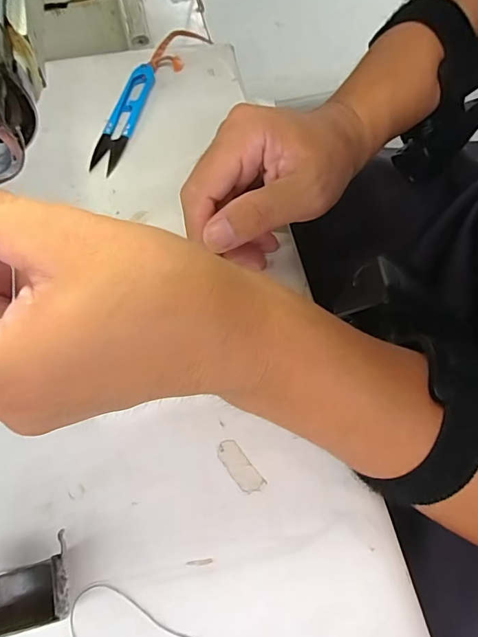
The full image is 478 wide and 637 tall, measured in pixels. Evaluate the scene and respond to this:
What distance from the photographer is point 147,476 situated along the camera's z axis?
229 millimetres

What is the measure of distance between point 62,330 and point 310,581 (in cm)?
17.3

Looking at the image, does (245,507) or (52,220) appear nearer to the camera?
(52,220)

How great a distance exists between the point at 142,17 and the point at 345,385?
0.422 metres

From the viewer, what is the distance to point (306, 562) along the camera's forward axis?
21.1 cm

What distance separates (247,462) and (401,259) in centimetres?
28.0

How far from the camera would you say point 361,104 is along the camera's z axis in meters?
0.285

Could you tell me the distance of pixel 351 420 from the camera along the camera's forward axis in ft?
0.531

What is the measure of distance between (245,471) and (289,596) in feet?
0.205

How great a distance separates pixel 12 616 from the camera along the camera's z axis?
0.628 feet

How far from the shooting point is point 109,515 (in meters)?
0.219

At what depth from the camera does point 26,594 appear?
0.649 ft

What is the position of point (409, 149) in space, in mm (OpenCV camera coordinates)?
(125, -124, 348)

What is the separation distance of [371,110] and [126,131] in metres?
0.172

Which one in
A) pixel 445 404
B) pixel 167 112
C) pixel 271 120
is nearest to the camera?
pixel 445 404

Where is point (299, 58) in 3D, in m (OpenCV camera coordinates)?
(0.092, -0.403, 0.736)

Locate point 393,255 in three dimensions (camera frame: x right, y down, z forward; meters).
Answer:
(0.146, -0.058, 0.437)

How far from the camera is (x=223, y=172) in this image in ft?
0.801

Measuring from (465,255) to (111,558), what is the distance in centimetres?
37.3

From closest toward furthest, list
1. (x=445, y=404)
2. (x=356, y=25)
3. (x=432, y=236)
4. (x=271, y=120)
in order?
(x=445, y=404)
(x=271, y=120)
(x=432, y=236)
(x=356, y=25)

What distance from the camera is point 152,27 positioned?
441 mm

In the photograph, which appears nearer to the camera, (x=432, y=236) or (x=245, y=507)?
(x=245, y=507)

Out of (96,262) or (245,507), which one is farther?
(245,507)
